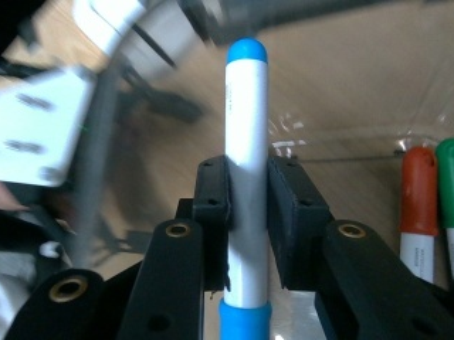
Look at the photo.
Which half of the photo could be discarded by mistake without losing the orange-red cap near (419, 184), left or right? Answer: left
Would turning the camera right reduce the error in centring the orange-red cap near (419, 184)? Answer: yes
